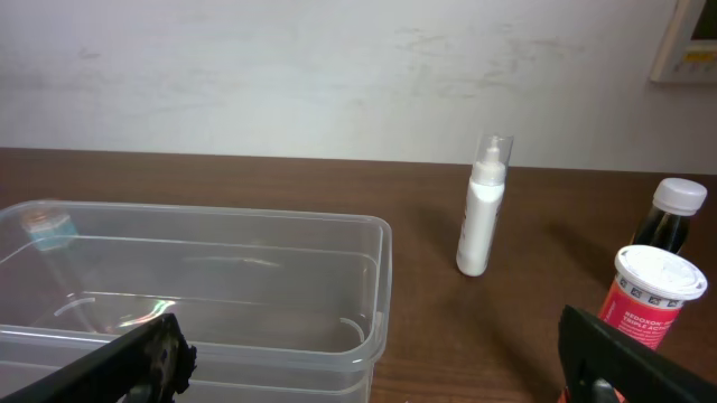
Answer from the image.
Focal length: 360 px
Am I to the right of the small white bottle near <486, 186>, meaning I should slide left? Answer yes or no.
no

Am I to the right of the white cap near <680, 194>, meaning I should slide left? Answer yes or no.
no

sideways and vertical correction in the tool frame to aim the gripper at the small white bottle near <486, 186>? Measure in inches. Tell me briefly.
You'd move 4.5in to the right and 2.0in down.

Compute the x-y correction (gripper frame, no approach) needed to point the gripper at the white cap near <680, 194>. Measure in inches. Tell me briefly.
Go 10.1in to the right and 1.7in down.

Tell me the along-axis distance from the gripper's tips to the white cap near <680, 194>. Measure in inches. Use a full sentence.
Only counting the approach direction, the white cap near <680, 194> is forward of the fingertip plane by 7.5in.

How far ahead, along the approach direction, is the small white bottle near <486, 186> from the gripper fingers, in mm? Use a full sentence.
The forward distance from the fingertips along the gripper's axis to the small white bottle near <486, 186> is 224mm.

